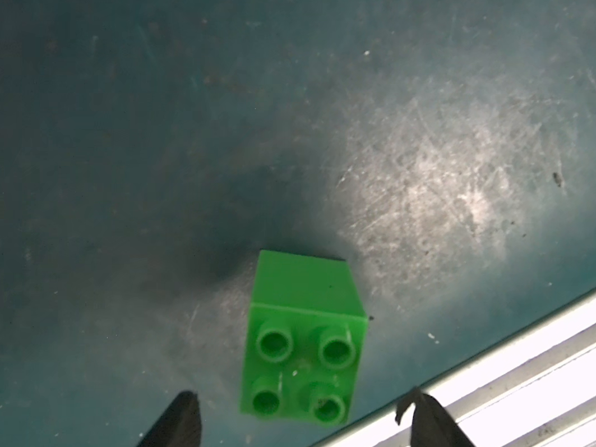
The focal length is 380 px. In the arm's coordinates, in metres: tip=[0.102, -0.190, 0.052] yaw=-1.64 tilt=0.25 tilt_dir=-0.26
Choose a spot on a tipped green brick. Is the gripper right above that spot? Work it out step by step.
Tipped green brick: pixel (304, 338)
Where the gripper would land: (304, 416)
Offset right in the picture ≈ 0.001 m
Offset up in the picture ≈ 0.019 m
Picture right, in the arm's axes = (cos(yaw), sin(yaw)) = (cos(-1.64), sin(-1.64)) = (-0.069, -0.998)
Picture up, in the arm's axes = (-sin(yaw), cos(yaw)) = (0.998, -0.069)
Move = offset right × picture right + offset up × picture up = 0.001 × (-0.069, -0.998) + 0.019 × (0.998, -0.069) = (0.019, -0.002) m
New position = tip + move = (0.102, -0.190) + (0.019, -0.002) = (0.121, -0.192) m
Distance to move = √(0.019² + (-0.002)²) = 0.019 m
Lined up (within 0.02 m)? 0.019 < 0.02, so yes
